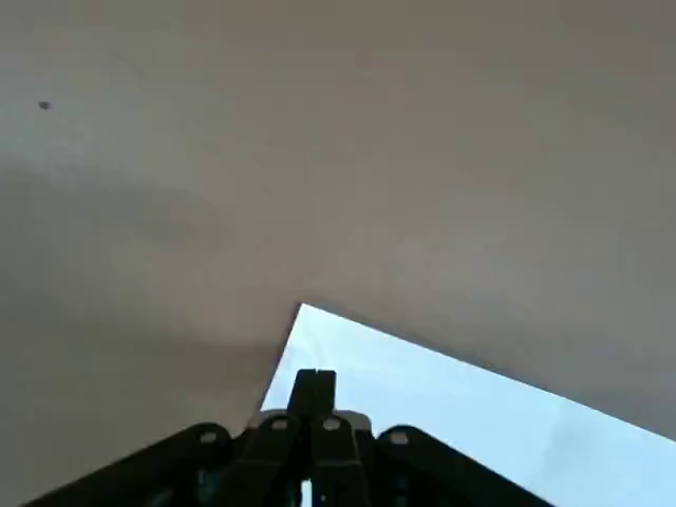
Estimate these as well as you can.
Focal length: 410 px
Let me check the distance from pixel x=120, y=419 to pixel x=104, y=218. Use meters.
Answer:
Straight line: 0.087 m.
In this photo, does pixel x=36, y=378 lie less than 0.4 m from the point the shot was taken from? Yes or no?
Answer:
Yes.
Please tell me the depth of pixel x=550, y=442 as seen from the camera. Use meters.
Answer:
Maybe 0.204 m.
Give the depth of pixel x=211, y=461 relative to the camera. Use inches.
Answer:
3.8 in from the camera.
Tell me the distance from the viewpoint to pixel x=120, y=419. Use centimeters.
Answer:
It's about 17.5 cm away.
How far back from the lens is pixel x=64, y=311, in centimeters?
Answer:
17.1 cm, roughly.
